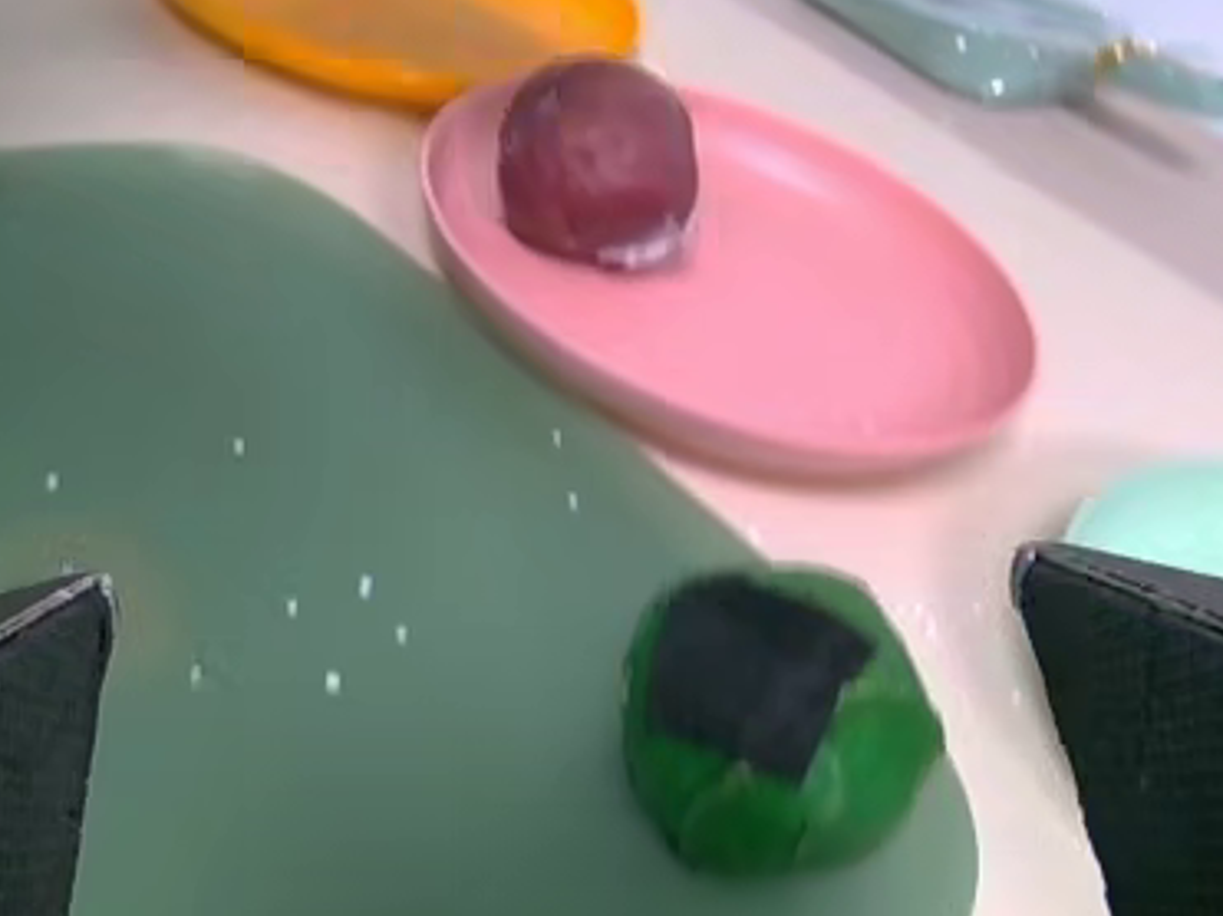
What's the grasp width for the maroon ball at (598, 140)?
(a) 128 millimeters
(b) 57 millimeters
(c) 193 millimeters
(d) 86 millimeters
(b)
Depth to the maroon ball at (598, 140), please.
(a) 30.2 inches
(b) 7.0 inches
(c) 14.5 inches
(c)
